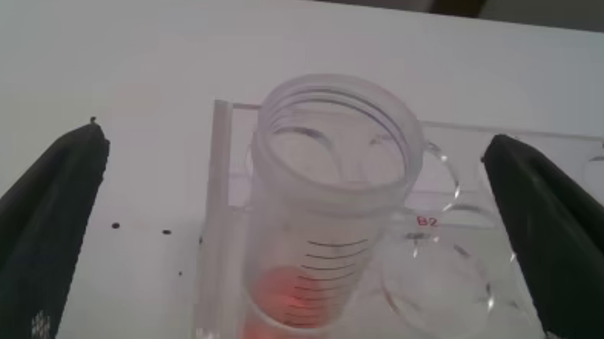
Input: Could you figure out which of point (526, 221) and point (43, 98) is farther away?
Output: point (43, 98)
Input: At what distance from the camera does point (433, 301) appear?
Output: about 135 mm
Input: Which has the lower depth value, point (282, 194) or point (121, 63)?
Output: point (282, 194)
